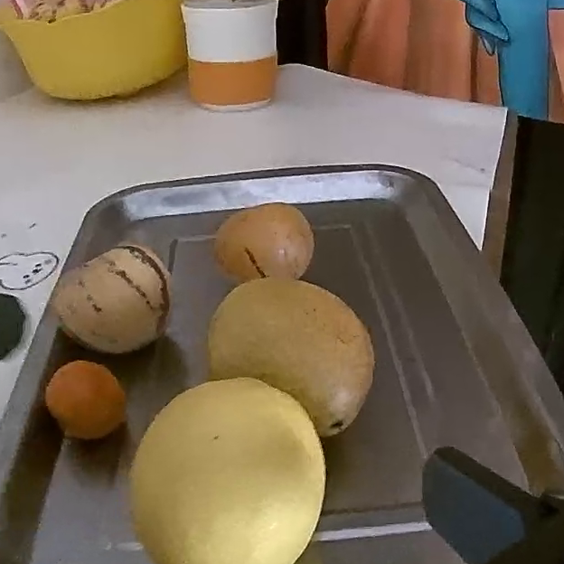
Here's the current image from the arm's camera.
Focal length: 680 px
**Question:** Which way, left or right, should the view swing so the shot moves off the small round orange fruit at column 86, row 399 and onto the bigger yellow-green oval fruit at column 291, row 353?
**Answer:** Right

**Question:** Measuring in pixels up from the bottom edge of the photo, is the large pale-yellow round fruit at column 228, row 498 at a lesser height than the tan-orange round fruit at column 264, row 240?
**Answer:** Yes

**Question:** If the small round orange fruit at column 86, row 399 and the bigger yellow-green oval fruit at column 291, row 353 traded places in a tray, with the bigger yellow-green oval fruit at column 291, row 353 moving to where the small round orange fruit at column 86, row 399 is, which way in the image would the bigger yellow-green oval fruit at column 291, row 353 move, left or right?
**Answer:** Left

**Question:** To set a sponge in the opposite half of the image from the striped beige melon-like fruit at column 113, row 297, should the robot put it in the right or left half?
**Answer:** Right

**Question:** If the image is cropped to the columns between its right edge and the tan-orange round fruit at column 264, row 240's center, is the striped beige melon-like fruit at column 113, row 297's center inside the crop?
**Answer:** No

